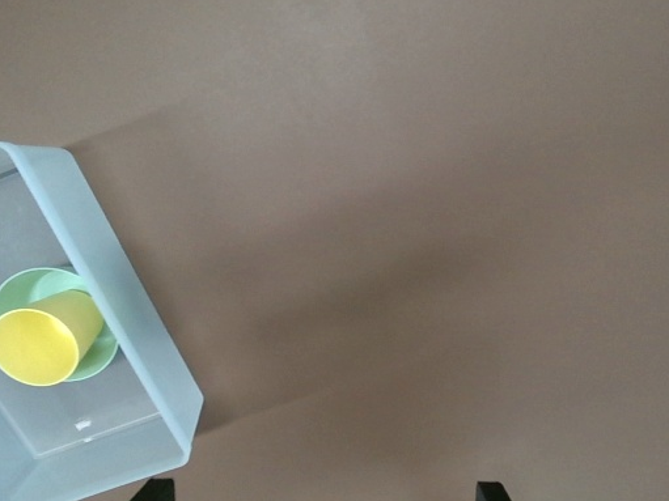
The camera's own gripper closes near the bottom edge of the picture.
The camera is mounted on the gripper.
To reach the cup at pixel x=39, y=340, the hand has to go left.
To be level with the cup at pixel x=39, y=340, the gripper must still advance 28.9 cm.
